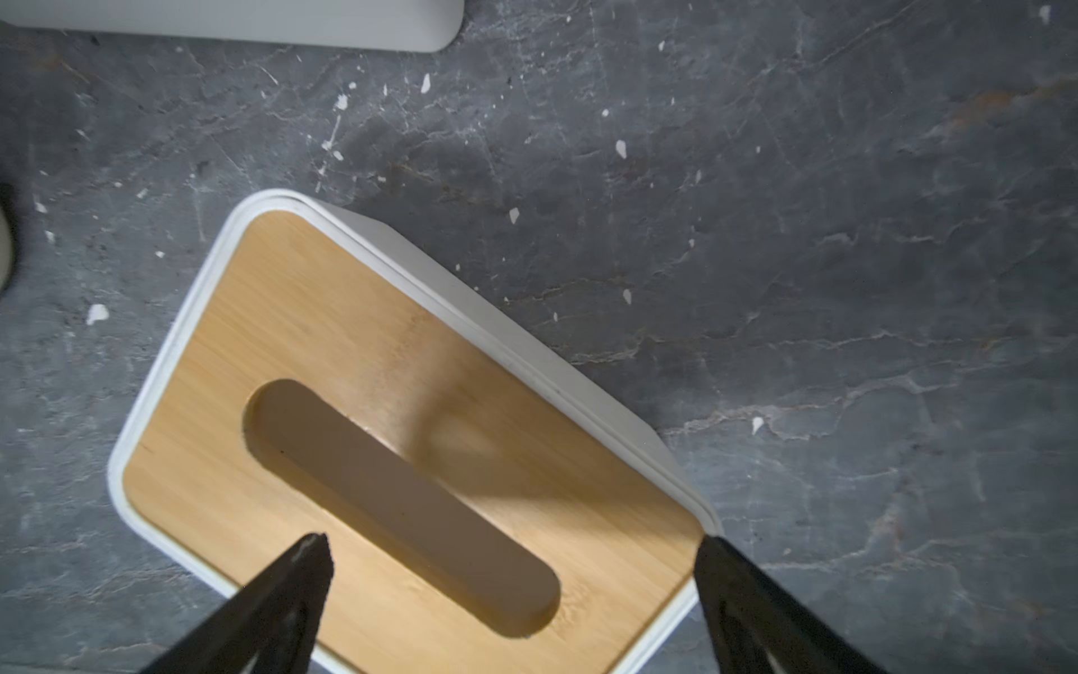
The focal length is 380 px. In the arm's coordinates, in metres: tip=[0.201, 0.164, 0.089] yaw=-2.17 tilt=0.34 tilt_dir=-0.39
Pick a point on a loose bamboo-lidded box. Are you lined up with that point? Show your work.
Loose bamboo-lidded box: pixel (350, 350)
Spot straight below the gripper: (527, 498)
Gap right in the image: about -0.057 m
Gap up in the image: about 0.044 m
Image right, in the arm's axes = (cos(yaw), sin(yaw)) = (cos(-2.17), sin(-2.17)) = (-0.564, -0.826)
Image up, in the arm's axes = (-sin(yaw), cos(yaw)) = (0.826, -0.564)
Move = gap right * image right + gap up * image up = -0.057 * (-0.564, -0.826) + 0.044 * (0.826, -0.564) = (0.068, 0.022) m
New position = tip + move = (0.201, 0.164) + (0.068, 0.022) = (0.269, 0.186) m
Distance to move = sqrt(0.068^2 + 0.022^2) = 0.071 m
Lined up (within 0.02 m)? 0.071 >= 0.02, so no
